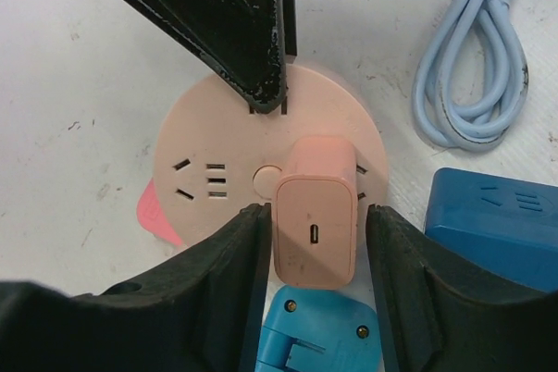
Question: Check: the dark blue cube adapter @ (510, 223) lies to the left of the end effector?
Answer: No

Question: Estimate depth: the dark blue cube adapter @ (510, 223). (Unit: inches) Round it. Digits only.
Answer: 5

